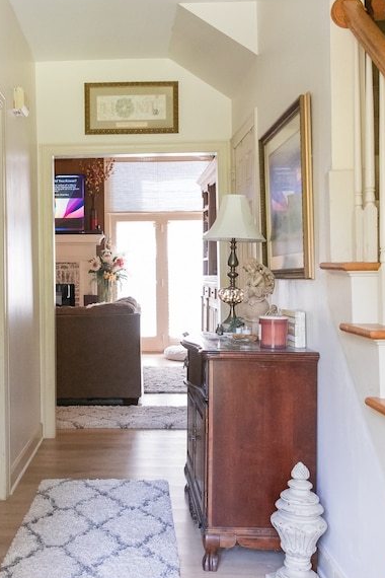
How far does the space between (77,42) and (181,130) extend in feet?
3.15

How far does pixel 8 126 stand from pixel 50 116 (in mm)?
1004

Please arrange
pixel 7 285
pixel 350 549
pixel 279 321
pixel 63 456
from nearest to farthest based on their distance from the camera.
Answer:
pixel 350 549 < pixel 279 321 < pixel 7 285 < pixel 63 456

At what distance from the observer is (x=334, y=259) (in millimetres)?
2071

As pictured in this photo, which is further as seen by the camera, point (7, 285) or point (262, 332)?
point (7, 285)

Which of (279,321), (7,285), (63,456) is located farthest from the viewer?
(63,456)

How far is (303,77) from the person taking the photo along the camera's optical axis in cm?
243

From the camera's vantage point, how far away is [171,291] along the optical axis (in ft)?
28.7

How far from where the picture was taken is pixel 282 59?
9.14ft

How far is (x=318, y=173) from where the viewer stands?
225 centimetres

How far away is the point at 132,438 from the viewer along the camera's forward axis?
406 cm

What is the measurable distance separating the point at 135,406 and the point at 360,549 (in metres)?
3.40

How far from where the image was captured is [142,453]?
3.70m

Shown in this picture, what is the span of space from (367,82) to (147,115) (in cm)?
241

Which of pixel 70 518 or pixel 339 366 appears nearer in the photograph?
pixel 339 366

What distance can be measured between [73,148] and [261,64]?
5.11 ft

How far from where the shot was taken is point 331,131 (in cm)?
208

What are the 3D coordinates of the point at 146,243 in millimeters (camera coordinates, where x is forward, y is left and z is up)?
(8812, 767, 740)

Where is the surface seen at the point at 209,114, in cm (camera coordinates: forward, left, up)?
(411, -12, 132)

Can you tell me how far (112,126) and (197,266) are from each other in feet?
15.9

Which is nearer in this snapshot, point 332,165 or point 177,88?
point 332,165

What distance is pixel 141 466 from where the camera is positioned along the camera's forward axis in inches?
135

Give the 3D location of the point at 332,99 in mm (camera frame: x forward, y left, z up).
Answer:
(2080, -524, 711)
